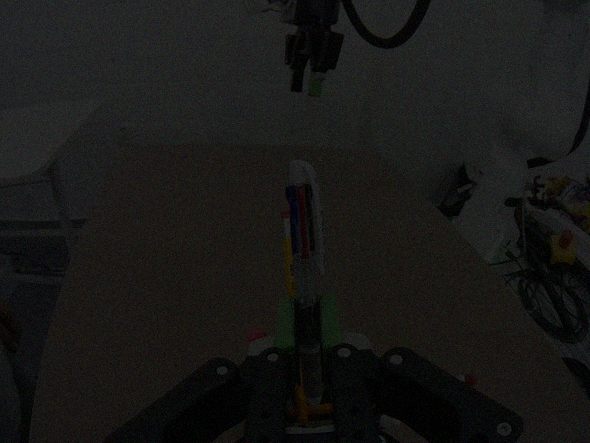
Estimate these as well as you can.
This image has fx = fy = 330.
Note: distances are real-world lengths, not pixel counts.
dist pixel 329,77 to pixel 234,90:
0.5 m
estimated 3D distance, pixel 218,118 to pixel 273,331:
1.4 m
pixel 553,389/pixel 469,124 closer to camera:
pixel 553,389
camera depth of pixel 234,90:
1.5 m
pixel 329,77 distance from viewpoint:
1.5 m
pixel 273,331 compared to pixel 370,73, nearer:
pixel 273,331
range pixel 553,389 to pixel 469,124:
2.0 m
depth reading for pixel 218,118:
1.6 m
